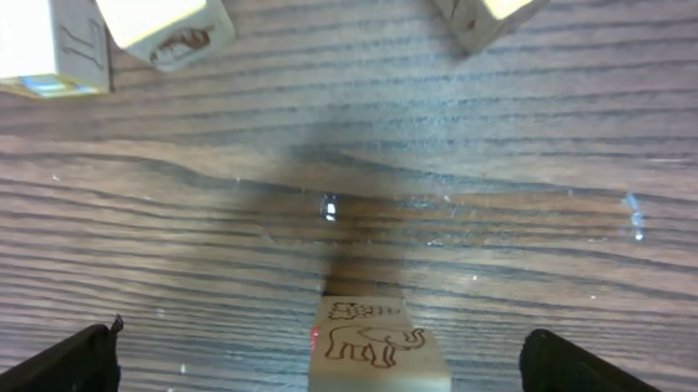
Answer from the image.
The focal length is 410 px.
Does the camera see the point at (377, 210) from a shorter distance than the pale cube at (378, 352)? no
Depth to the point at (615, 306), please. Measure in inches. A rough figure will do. Close to 6 inches.
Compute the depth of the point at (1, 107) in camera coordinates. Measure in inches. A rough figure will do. It's 6 inches away.
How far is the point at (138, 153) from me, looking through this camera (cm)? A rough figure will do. That's 15 centimeters.
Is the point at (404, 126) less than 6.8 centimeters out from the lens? no
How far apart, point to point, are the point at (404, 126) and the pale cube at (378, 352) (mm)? About 80 millimeters, straight-line.
